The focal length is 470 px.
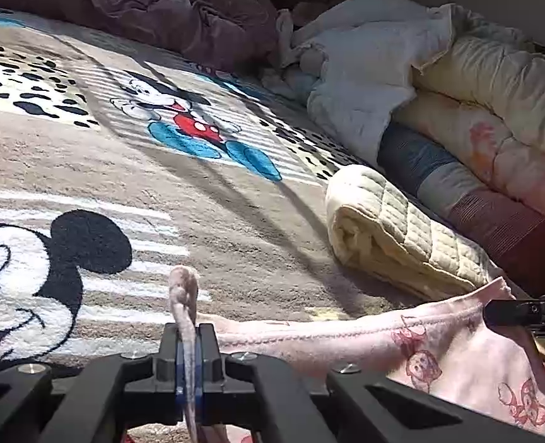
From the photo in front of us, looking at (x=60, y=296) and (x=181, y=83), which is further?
(x=181, y=83)

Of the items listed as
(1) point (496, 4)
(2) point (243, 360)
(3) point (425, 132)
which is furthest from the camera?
(1) point (496, 4)

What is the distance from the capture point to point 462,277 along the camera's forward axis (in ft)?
1.606

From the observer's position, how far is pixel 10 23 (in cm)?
73.4

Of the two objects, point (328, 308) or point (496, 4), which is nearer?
point (328, 308)

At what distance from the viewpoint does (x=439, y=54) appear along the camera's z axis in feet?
2.925

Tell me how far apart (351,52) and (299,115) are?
0.207 metres

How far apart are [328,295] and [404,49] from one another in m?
0.745

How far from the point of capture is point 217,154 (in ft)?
1.856

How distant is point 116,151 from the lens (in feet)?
1.408

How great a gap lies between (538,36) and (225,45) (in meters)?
1.006

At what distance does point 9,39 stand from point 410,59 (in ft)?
2.502

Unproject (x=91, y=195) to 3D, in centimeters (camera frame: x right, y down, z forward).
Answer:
(-13.3, -1.9, 33.0)

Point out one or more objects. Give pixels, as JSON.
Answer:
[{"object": "pink printed garment", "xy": [426, 348]}]

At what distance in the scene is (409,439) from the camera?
6.8 cm

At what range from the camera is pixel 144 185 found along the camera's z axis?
38.8 centimetres

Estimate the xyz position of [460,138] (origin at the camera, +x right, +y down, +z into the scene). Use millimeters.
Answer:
(371, -158, 857)

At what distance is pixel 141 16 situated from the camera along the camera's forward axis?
111.6cm
